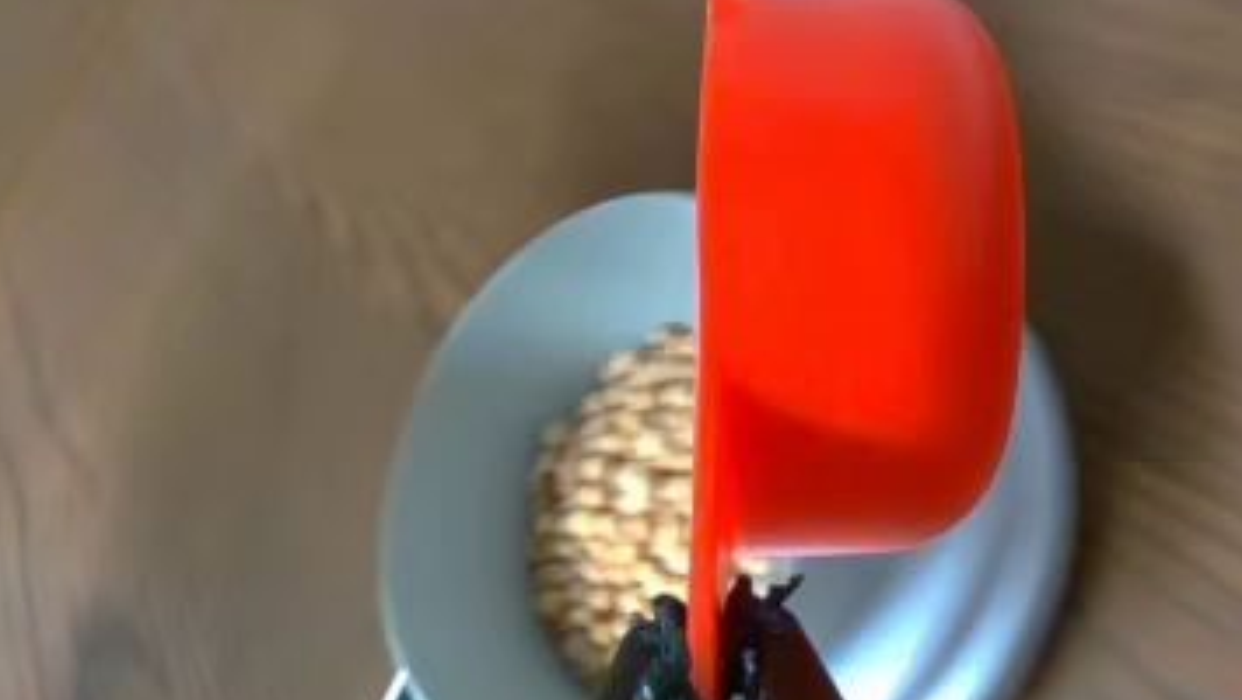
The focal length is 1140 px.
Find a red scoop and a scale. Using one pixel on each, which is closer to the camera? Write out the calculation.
Red scoop: pixel (858, 138), depth ~ 9.2 cm
Scale: pixel (928, 617), depth ~ 22.2 cm
Comparison: 9.2 < 22.2
Answer: red scoop
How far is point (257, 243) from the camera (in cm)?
55.8
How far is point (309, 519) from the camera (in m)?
0.437
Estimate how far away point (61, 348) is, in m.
0.671
